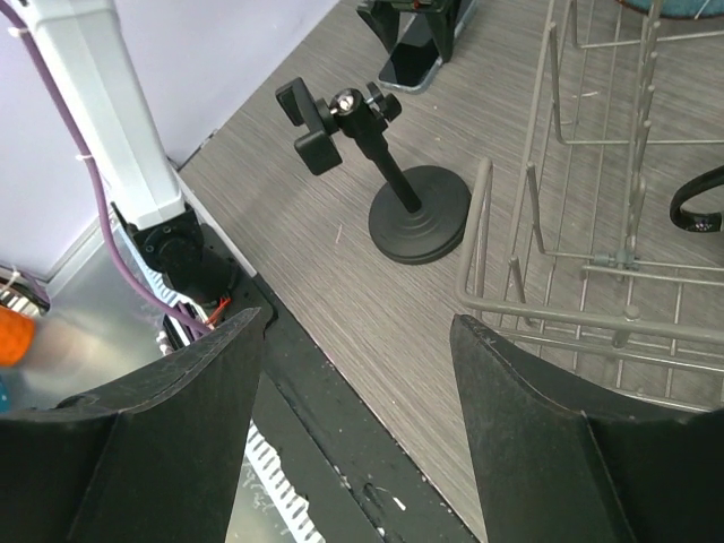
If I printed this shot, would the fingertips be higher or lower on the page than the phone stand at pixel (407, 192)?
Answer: lower
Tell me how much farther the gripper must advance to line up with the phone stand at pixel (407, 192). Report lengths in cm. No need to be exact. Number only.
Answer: 25
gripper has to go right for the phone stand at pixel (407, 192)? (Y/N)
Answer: Y
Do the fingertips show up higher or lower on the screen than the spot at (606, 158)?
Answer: lower
